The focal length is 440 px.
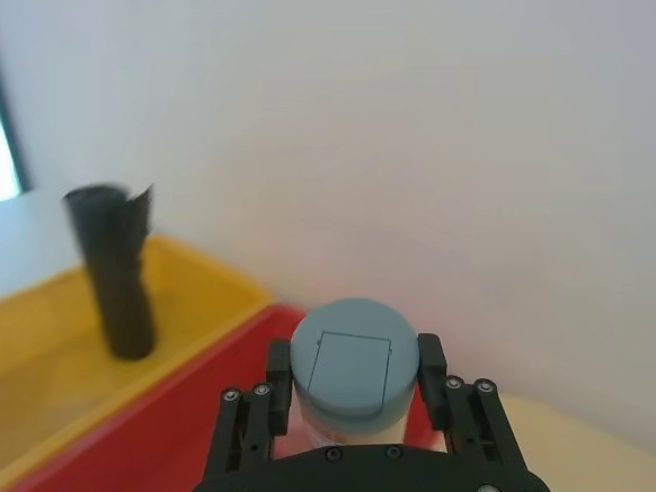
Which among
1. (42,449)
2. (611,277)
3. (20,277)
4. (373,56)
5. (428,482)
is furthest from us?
(20,277)

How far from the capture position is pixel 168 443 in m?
0.304

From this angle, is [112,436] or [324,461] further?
[112,436]

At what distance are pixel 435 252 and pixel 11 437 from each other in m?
0.355

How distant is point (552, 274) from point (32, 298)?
1.384 feet

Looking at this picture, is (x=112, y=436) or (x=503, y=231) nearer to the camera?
(x=112, y=436)

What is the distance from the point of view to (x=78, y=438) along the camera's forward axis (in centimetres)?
25.0

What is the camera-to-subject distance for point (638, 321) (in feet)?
0.975

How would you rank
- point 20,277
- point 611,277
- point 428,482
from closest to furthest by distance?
point 428,482 < point 611,277 < point 20,277

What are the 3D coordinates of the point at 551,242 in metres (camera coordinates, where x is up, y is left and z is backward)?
(0.002, -0.160, -0.312)

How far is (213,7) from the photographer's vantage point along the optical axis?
41.4 centimetres

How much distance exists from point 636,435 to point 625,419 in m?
0.014

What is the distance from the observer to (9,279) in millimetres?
485

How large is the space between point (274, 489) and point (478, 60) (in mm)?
286

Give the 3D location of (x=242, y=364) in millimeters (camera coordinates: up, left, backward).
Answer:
(-92, 66, -342)

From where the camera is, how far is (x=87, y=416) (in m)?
0.258

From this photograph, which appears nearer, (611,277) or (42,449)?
(42,449)

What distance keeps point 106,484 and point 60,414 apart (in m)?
0.102

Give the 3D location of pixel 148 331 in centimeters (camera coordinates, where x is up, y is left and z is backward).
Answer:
(-7.5, 15.7, -38.8)

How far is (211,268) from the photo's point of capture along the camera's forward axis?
0.425m

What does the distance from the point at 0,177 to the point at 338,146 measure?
66.2 centimetres

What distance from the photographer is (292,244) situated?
0.479 metres

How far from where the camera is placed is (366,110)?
0.362 meters
